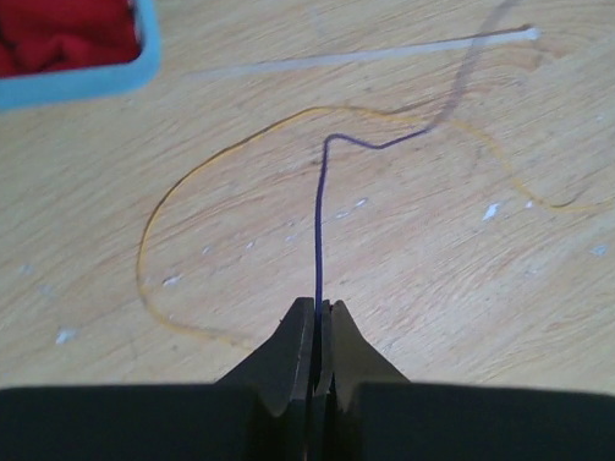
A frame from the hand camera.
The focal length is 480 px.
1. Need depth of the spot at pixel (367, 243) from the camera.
roughly 330 millimeters
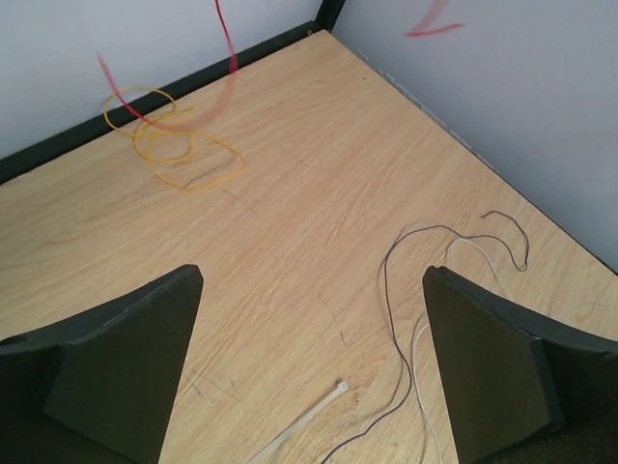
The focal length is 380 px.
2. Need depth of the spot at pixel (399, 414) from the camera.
roughly 365 millimeters
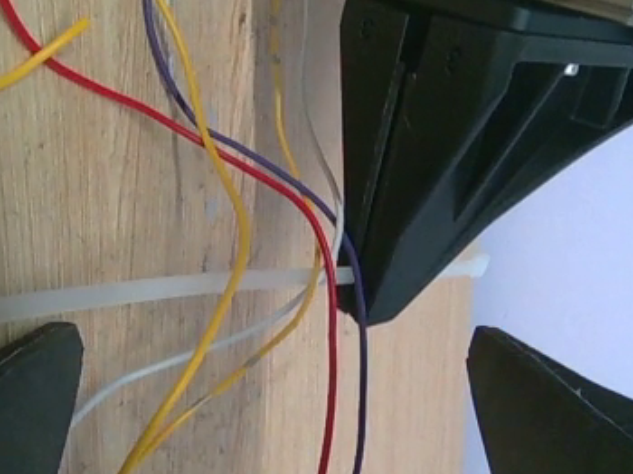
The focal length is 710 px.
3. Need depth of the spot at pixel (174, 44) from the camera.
roughly 187 millimeters
